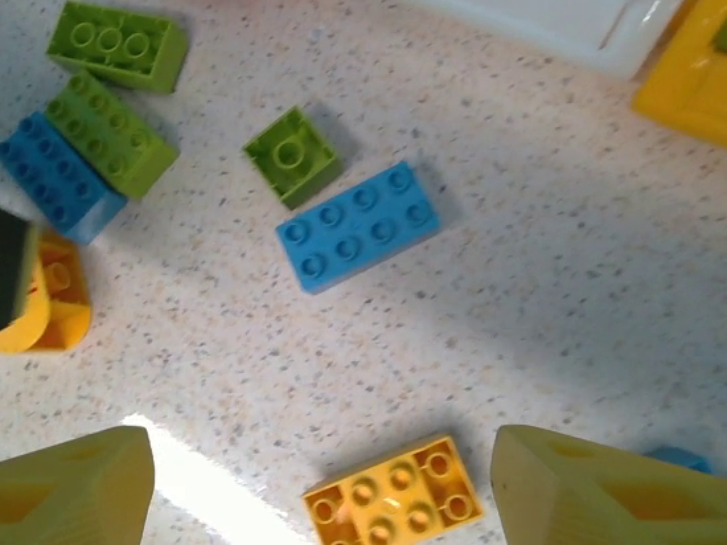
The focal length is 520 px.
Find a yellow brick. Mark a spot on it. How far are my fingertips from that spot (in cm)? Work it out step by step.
Where the fingertips would meet: at (321, 451), depth ≈ 9.3 cm
Yellow brick: at (394, 499), depth ≈ 19.7 cm
Ahead = object depth − fingertip depth = 19.7 − 9.3 = 10.4 cm
Right of the fingertips ≈ 3.0 cm
Down from the fingertips ≈ 5.7 cm
Straight-line distance = √(ahead² + right² + down²) = √(10.4² + 3.0² + 5.7²) = 12.2 cm
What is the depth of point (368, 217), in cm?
21.8
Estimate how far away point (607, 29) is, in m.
0.191
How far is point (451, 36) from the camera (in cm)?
24.3
